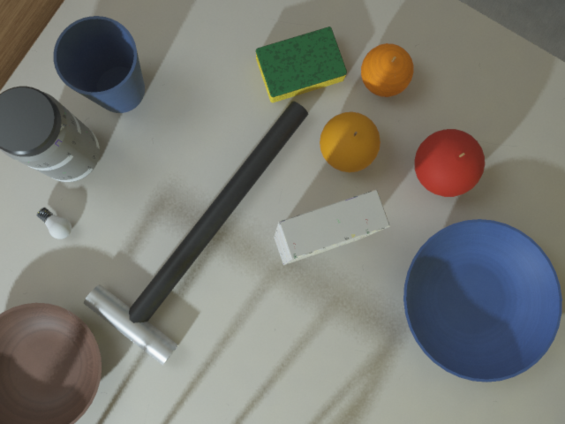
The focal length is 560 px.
[request] The bowl located at (x=46, y=366) and the box located at (x=330, y=226): which is further from the camera?
[reply] The bowl.
[request] how far past the jar located at (x=46, y=135) is the point at (x=68, y=337), depth-wise
Round it.
[reply] 11 centimetres.
[request] The point at (x=335, y=211) nearer to the lens than the point at (x=297, y=48)? Write 1 for yes and 0 for no.
[reply] 1
[request] From where the camera stands, is the point at (x=32, y=36) or the point at (x=477, y=354) closer?
[reply] The point at (x=477, y=354).
[request] From where this photo was taken, how far away is the cup located at (x=101, y=63)? Round it.
[reply] 64 centimetres.
[request] how far apart the jar located at (x=46, y=135) and the cup located at (x=101, y=63)
Round it.
[reply] 16 centimetres.
